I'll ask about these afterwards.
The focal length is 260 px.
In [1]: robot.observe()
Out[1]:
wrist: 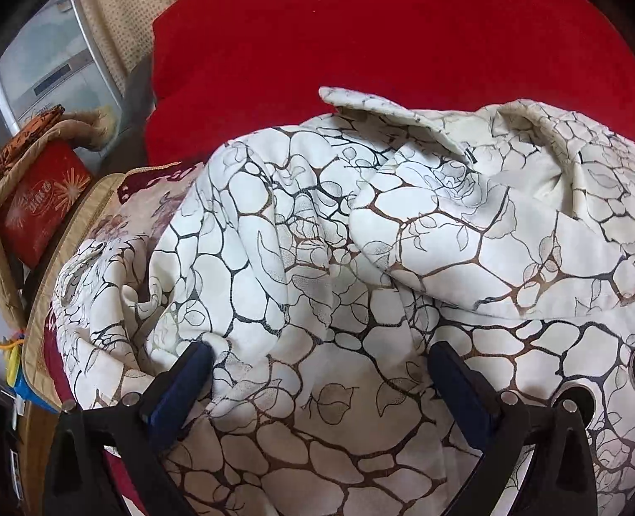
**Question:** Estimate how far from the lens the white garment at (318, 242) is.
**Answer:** 129 millimetres.

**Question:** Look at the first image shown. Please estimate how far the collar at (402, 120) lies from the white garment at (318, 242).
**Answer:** 95 millimetres.

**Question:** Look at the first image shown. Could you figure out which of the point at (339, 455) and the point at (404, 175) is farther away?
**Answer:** The point at (404, 175).

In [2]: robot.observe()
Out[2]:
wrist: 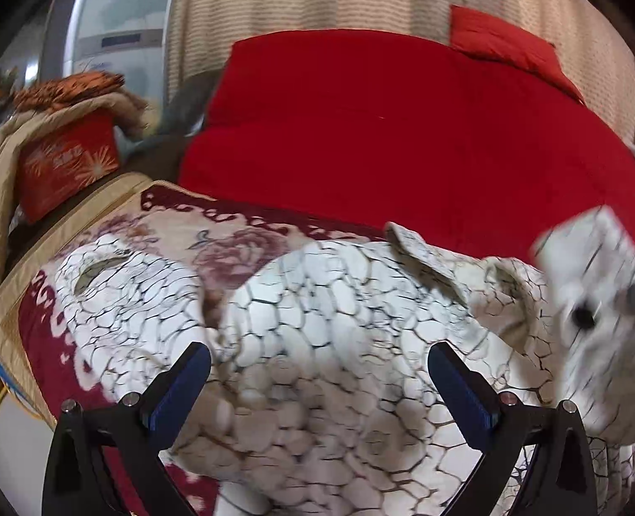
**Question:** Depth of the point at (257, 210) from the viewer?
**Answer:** 470 millimetres.

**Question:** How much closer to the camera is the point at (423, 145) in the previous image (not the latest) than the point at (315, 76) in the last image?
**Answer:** 347 millimetres.

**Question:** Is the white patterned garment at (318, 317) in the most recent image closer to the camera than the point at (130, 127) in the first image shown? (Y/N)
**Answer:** Y.

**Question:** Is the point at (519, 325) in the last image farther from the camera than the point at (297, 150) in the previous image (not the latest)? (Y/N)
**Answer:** Y.

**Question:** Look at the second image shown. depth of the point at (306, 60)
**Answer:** 505 millimetres.

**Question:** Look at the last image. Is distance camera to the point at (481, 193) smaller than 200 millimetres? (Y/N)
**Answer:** N.

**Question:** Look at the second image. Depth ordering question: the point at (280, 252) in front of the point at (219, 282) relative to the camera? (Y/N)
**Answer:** N.

